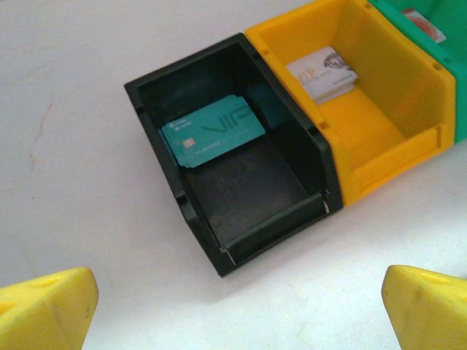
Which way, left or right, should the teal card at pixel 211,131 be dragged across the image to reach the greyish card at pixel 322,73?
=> right
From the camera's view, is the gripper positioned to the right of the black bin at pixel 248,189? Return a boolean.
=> false
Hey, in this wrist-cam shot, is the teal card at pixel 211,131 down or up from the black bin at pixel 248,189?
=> up
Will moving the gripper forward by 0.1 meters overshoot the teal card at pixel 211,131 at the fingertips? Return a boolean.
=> false
